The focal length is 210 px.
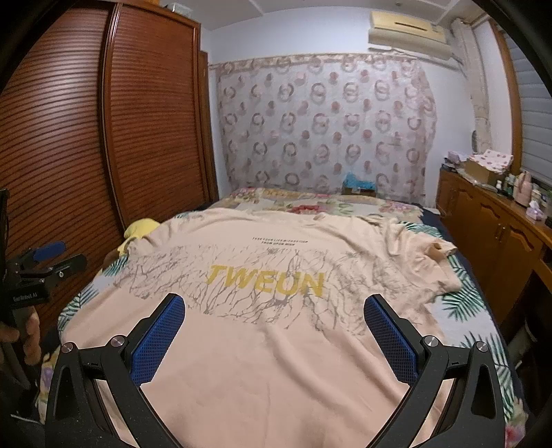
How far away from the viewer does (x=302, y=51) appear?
159.4cm

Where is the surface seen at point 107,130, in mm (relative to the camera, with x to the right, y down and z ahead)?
(-673, -439, 612)

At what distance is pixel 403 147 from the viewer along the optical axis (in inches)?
67.03

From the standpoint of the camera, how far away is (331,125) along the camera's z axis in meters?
1.881

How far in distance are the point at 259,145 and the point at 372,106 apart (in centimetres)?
124.9

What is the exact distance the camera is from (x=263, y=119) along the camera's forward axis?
2047 millimetres

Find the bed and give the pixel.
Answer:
(476, 331)

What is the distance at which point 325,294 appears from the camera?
0.264m

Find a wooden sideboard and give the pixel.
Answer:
(493, 234)

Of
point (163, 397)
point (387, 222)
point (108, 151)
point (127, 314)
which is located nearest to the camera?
point (163, 397)

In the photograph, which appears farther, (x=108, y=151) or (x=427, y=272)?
(x=108, y=151)

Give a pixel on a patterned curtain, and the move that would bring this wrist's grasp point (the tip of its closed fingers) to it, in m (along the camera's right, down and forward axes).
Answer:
(321, 131), offset (0.473, -1.090, 1.805)

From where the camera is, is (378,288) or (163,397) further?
(378,288)

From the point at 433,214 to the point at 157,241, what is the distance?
1.566 metres

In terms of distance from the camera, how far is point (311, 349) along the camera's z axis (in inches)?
7.62

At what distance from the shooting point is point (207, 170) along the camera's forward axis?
1443 millimetres

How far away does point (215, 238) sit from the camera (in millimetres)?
426

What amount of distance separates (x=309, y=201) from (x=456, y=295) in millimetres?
1220

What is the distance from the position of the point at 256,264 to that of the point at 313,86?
6.971ft

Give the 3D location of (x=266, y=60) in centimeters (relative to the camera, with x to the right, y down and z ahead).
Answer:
(-7.4, -187.1, 172.5)
